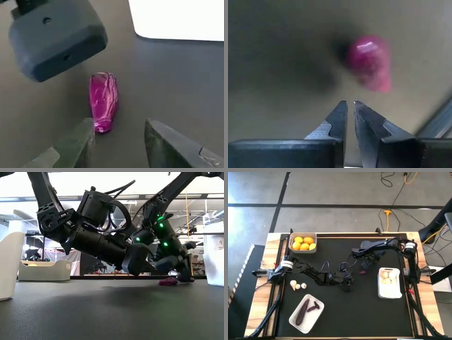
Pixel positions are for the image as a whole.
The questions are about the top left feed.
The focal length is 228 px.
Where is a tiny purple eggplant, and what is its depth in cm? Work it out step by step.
Pixel: (105, 102)
Edge pixels: (90, 102), (117, 102)
Span in pixels = 117 - 90 = 27 px
Real span ≈ 2.0 cm
Distance from the camera = focal length * real span / span in pixels = 228 * 2.0 / 27 = 16.9 cm
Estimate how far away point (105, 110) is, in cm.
15.7
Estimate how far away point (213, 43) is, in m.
0.215
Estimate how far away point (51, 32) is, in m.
0.141
